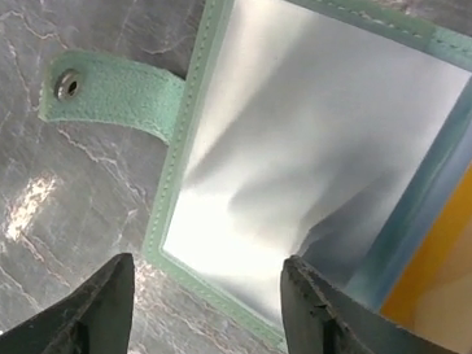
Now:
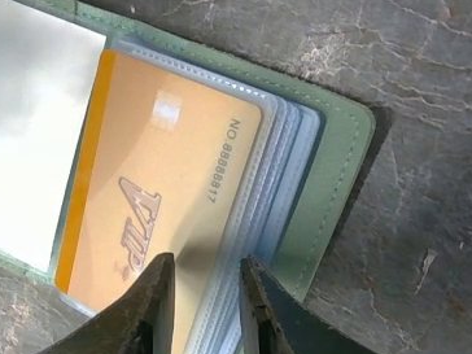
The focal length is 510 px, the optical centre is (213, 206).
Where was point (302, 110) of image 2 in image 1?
out of view
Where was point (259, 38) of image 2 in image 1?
out of view
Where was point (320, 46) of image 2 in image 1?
out of view
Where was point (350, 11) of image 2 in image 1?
out of view
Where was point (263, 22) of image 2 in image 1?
out of view
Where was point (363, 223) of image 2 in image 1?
out of view
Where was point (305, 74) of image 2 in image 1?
out of view
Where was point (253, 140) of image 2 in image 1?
out of view
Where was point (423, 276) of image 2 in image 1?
out of view
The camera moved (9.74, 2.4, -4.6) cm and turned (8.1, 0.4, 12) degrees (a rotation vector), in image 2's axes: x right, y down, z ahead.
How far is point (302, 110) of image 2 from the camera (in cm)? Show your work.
In image 1: out of view, so can't triangulate
Estimated depth: about 13.6 cm
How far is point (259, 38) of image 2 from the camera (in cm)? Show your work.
In image 1: out of view, so can't triangulate
Estimated depth: about 14.3 cm
